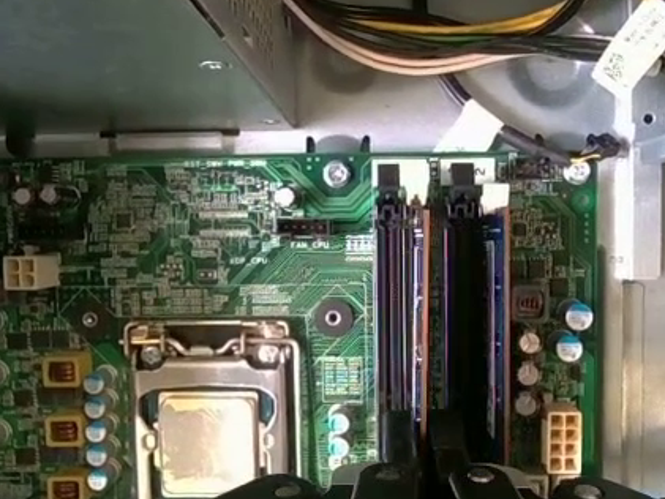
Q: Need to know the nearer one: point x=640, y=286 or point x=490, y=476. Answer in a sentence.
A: Weighing point x=640, y=286 against point x=490, y=476 for camera distance, the nearer is point x=490, y=476.
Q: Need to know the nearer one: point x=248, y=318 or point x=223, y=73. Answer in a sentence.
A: Weighing point x=248, y=318 against point x=223, y=73 for camera distance, the nearer is point x=223, y=73.
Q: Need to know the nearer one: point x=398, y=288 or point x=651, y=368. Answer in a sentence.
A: Weighing point x=398, y=288 against point x=651, y=368 for camera distance, the nearer is point x=398, y=288.
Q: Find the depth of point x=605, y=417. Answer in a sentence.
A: In this image, the depth of point x=605, y=417 is roughly 196 millimetres.
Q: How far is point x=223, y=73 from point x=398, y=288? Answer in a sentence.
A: Taking depth into account, point x=223, y=73 and point x=398, y=288 are 73 millimetres apart.
